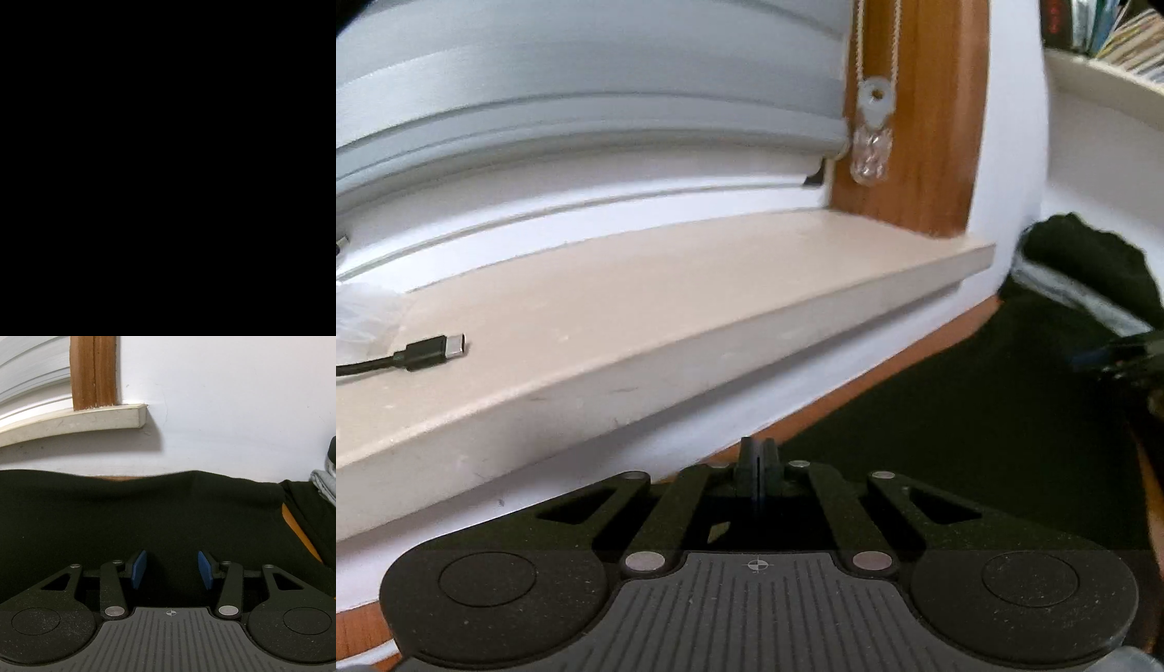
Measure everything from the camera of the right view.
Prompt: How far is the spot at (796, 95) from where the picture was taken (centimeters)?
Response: Its depth is about 24.0 cm.

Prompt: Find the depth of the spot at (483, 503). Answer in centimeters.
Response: It's roughly 13.4 cm from the lens.

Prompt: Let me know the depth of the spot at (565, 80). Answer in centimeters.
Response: 14.2 cm or so.

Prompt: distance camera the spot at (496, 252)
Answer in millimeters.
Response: The spot at (496, 252) sits about 176 mm away.

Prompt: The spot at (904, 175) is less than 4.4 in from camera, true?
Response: No

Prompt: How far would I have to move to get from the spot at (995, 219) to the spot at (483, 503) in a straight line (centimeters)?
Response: It's about 57.7 cm.

